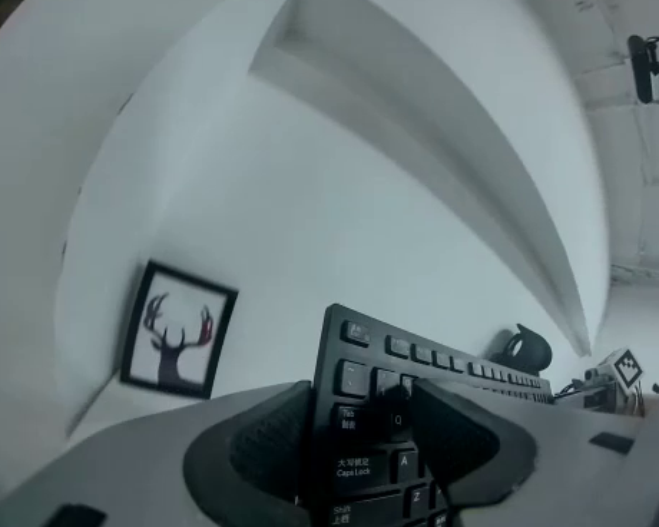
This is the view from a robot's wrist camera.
(1) Which is the more distant of pixel x=270, y=381 and pixel x=533, y=310?
Solution: The more distant is pixel x=533, y=310.
(2) what is distance of pixel x=504, y=135 to the camera
Solution: Maybe 34.2cm.
(3) Please tell me the depth of pixel x=345, y=216 as seen from the camera.
Solution: It's about 41.9cm away.
(4) distance from camera to pixel x=467, y=185?
Solution: 52.4cm, roughly.
(5) In this picture, how far from the camera is pixel x=401, y=312?
Solution: About 48.9cm.
(6) Tell me the distance from the camera to pixel x=427, y=327.
Solution: I'd say 52.5cm.
